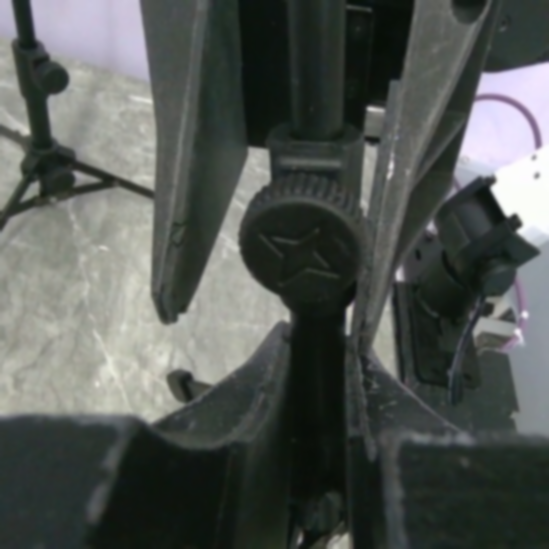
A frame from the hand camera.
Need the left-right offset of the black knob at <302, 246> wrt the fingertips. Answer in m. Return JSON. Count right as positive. {"right_m": -0.002}
